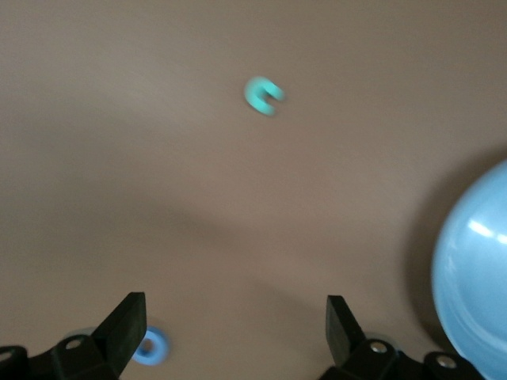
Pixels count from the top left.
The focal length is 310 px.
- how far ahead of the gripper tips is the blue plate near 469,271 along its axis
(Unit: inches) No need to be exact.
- Approximately 3 in
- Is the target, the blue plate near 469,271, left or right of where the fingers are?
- Right
